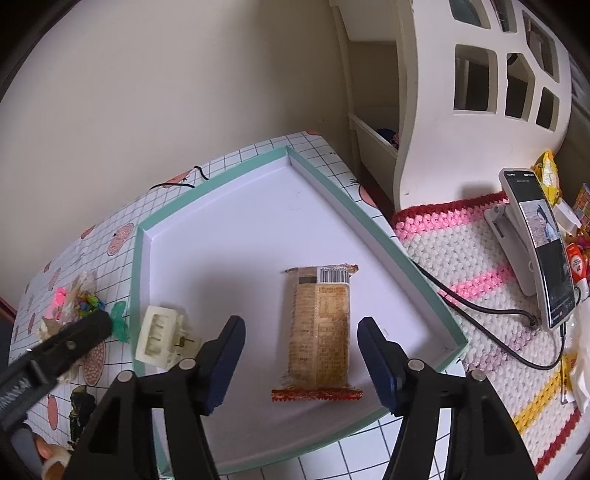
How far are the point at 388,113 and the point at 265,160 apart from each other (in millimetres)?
303

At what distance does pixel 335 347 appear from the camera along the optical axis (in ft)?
0.41

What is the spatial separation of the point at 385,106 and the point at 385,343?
467 mm

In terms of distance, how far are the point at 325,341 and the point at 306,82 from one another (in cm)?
42.4

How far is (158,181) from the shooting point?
15.81 inches

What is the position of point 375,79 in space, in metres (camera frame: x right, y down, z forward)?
(0.147, -0.347, 0.316)

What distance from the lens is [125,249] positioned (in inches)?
10.91

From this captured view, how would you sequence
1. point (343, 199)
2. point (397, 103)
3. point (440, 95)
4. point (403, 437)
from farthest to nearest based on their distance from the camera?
point (397, 103)
point (343, 199)
point (440, 95)
point (403, 437)

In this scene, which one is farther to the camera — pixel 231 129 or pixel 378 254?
pixel 231 129

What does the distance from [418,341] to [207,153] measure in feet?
1.51

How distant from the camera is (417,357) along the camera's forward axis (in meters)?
0.13

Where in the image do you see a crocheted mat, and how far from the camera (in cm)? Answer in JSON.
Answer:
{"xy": [479, 295], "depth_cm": 15.4}

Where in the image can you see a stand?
(521, 266)

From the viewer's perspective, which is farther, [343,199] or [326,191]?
[326,191]

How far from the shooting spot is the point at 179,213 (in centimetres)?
26.4

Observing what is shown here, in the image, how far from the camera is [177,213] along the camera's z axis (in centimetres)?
26.3

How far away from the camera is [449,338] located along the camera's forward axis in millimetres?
119

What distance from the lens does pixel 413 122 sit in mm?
131

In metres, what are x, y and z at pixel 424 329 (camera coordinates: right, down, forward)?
(0.091, 0.051, 0.140)
